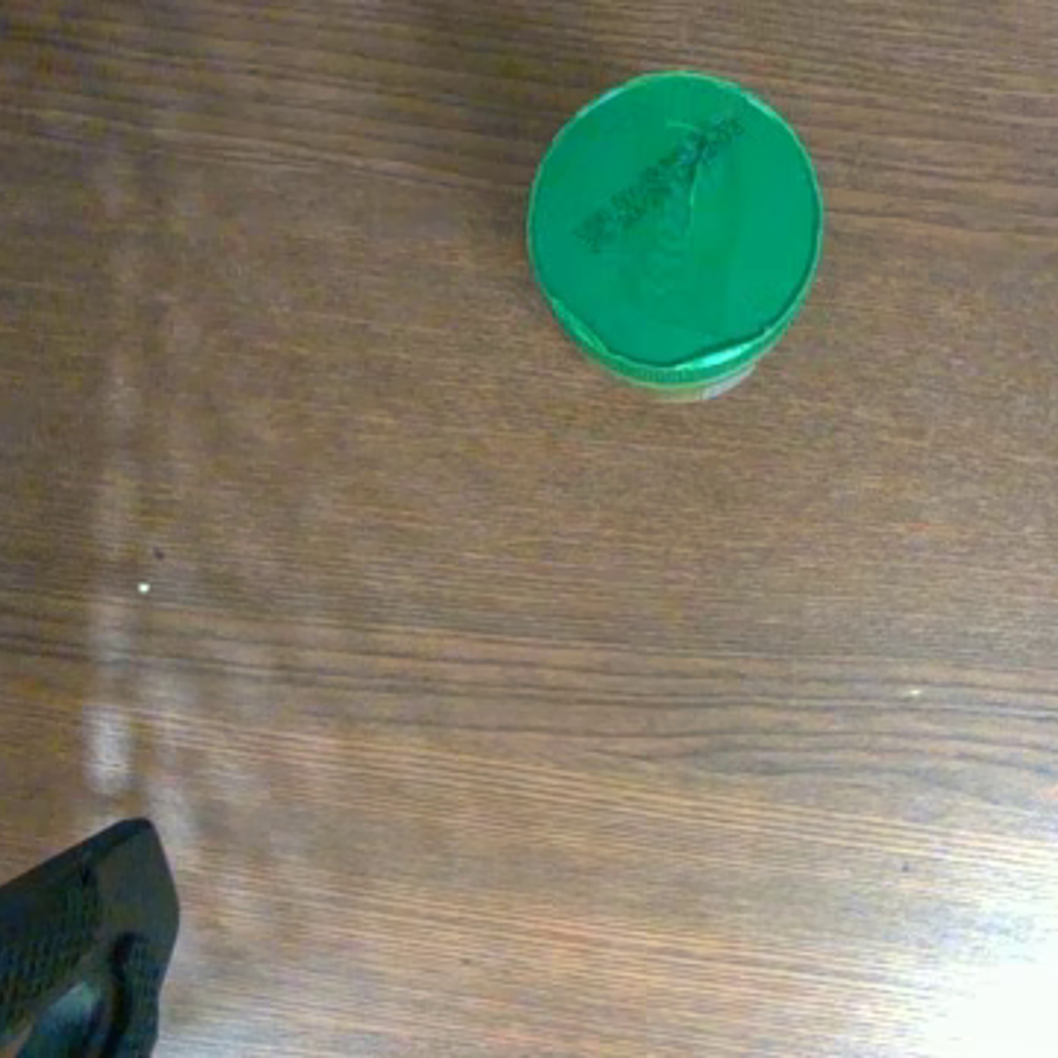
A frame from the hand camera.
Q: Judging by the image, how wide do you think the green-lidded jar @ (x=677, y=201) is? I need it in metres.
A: 0.065 metres
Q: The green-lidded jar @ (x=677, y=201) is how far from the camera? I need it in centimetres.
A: 21.0 centimetres
